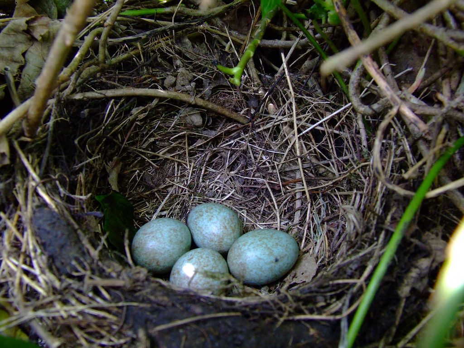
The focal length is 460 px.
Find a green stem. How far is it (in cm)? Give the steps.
Location: (314, 45)
Edges: (281, 2), (347, 95)
Apparent size = sqrt((347 - 281)**2 + (95 - 2)**2) = 114 px
Physical size ~ 5.0 cm
Depth = focal length * physical size / apparent size = 460 * 5.0 / 114 = 20.2 cm
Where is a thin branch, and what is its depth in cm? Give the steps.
Location: (160, 95)
Edges: (70, 95), (248, 120)
Apparent size = sqrt((248 - 70)**2 + (120 - 95)**2) = 180 px
Physical size ~ 8.4 cm
Depth = focal length * physical size / apparent size = 460 * 8.4 / 180 = 21.5 cm
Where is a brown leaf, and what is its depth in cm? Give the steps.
Location: (36, 55)
Edges: (22, 99), (47, 18)
Apparent size = sqrt((47 - 22)**2 + (99 - 18)**2) = 85 px
Physical size ~ 3.6 cm
Depth = focal length * physical size / apparent size = 460 * 3.6 / 85 = 19.5 cm
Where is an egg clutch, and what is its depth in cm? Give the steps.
Location: (212, 250)
Edges: (132, 244), (297, 255)
Apparent size = sqrt((297 - 132)**2 + (255 - 244)**2) = 165 px
Physical size ~ 6.9 cm
Depth = focal length * physical size / apparent size = 460 * 6.9 / 165 = 19.2 cm
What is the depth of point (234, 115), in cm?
22.8
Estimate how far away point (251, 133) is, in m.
0.228
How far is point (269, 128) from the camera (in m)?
0.228
